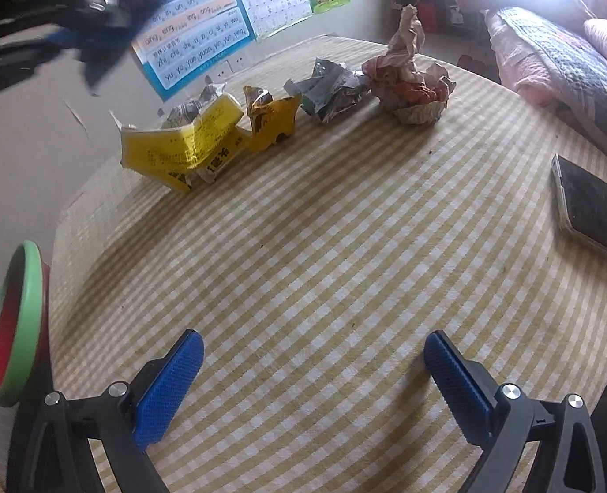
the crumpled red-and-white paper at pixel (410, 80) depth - 15.5 centimeters
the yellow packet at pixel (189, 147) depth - 16.8 centimeters
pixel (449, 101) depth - 19.4 centimeters
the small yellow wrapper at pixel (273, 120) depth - 18.2 centimeters
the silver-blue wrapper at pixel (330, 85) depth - 18.9 centimeters
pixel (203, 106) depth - 21.0 centimeters
